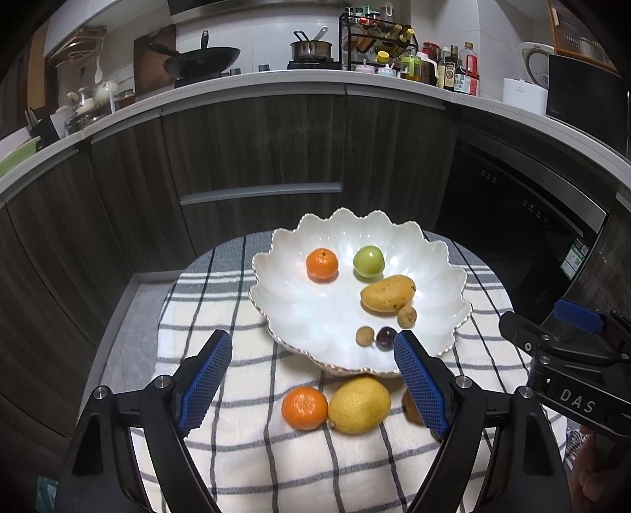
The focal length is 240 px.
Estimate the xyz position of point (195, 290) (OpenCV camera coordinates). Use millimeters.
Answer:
(-189, 36, 358)

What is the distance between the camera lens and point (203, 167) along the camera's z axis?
70.3 cm

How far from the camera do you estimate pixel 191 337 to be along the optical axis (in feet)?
0.955

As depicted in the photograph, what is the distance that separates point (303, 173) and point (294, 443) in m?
0.749

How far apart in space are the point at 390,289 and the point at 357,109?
0.611 m

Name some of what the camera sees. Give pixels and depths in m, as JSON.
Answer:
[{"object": "lemon", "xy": [359, 405], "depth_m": 0.187}, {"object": "checked cloth", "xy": [237, 450], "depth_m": 0.184}, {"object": "white scalloped plate", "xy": [300, 308], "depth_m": 0.328}, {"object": "small tangerine", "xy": [305, 407], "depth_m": 0.200}]

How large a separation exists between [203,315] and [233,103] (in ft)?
2.046

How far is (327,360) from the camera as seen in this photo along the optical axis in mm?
253

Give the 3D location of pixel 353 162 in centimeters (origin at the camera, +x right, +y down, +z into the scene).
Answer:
(13.5, -35.1, 75.0)

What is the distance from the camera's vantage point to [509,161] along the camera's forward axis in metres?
0.439

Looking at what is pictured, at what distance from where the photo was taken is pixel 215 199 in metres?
0.783

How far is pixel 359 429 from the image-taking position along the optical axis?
181 millimetres

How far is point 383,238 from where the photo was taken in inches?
15.58

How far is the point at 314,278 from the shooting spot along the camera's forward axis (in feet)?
1.205

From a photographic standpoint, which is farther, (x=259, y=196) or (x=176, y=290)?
(x=259, y=196)

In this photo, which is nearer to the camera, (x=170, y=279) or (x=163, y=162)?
(x=163, y=162)

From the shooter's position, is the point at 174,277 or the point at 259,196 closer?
the point at 259,196

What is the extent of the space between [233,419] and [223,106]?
2.522 ft
